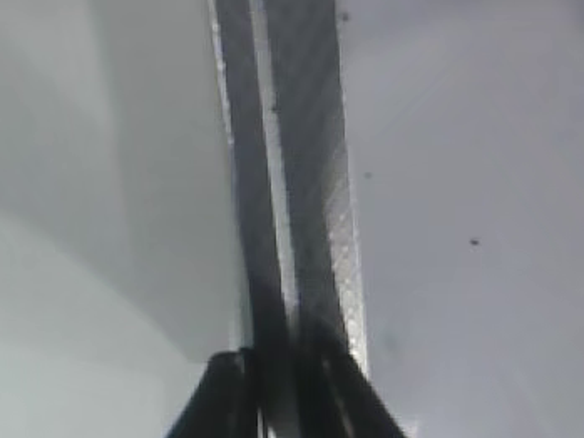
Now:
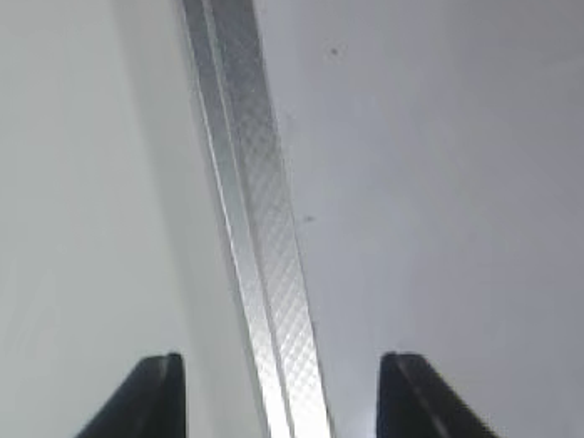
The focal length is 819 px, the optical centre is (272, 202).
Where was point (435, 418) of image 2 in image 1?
on the gripper
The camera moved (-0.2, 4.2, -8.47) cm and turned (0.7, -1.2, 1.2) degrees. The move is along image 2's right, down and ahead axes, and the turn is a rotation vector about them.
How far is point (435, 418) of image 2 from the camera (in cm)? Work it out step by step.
Same point in image 1: it moves with the camera, so can't triangulate
Depth: about 9.8 cm
